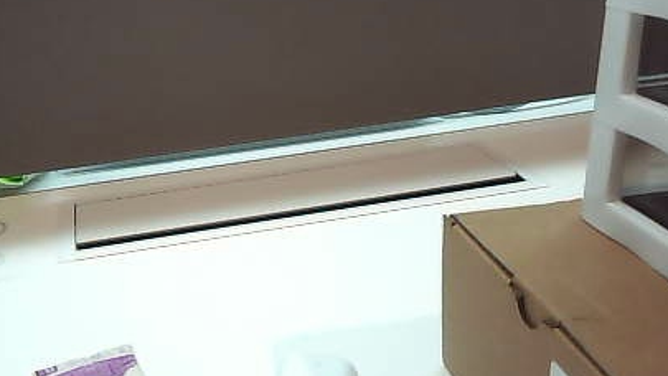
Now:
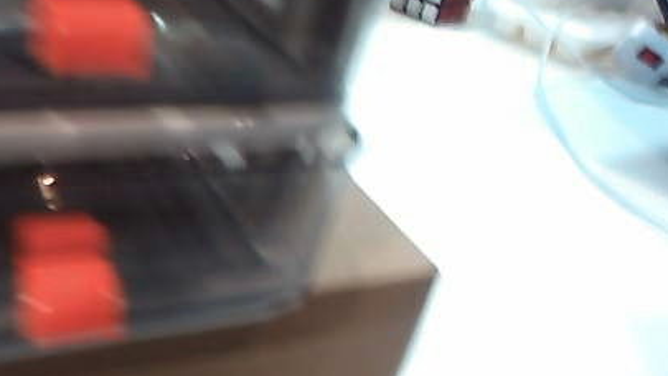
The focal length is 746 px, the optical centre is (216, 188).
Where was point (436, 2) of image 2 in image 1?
out of view
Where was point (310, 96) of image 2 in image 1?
out of view
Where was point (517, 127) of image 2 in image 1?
out of view
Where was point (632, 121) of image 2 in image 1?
out of view
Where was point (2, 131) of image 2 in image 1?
out of view
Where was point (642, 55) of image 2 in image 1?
out of view
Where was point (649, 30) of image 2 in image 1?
out of view
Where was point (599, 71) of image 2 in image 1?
out of view
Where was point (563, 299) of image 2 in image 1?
out of view
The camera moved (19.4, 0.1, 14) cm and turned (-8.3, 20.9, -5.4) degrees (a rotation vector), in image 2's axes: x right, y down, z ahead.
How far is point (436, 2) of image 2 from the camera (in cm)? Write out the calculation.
Match in image 1: out of view, so can't triangulate
Estimated depth: about 71.8 cm
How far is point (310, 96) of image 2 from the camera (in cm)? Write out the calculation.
Match in image 1: out of view, so can't triangulate
Estimated depth: about 15.9 cm
